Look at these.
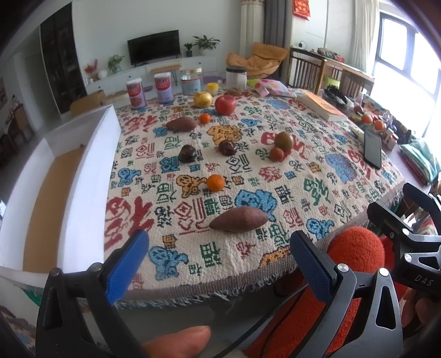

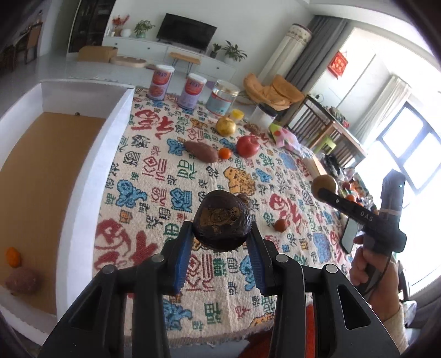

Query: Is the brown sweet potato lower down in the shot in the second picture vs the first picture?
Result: no
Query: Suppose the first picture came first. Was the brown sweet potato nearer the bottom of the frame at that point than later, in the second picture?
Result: yes
